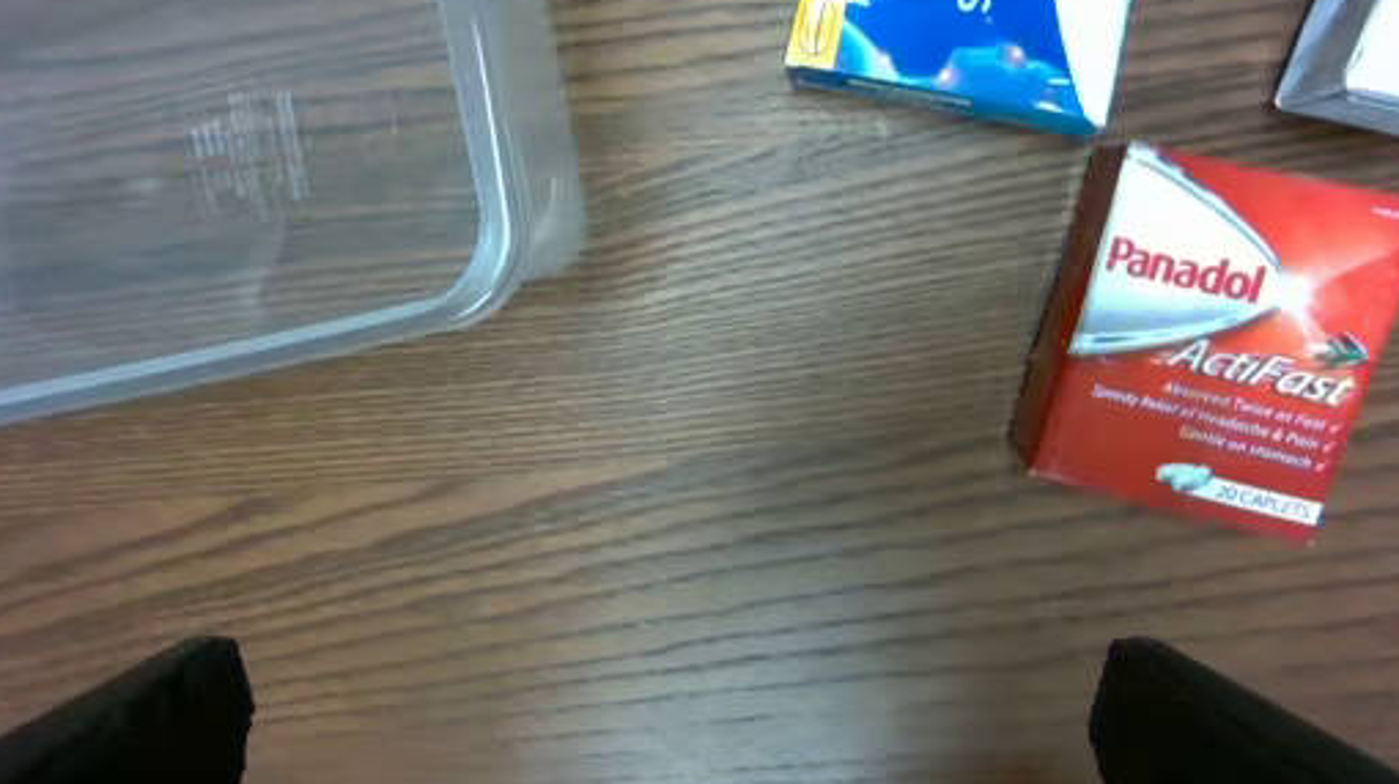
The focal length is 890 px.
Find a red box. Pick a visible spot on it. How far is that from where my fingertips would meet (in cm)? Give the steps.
Where the fingertips would meet: pixel (656, 688), depth ≈ 9.5 cm
Red box: pixel (1235, 267), depth ≈ 21.4 cm
Forward = object depth − fingertip depth = 21.4 − 9.5 = 11.9 cm
Right of the fingertips ≈ 14.0 cm
Down from the fingertips ≈ -5.8 cm
Distance = √(forward² + right² + down²) = √(11.9² + 14.0² + (-5.8)²) = 19.3 cm
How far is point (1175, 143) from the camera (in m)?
0.239
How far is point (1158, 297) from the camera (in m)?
0.217
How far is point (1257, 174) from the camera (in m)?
0.210
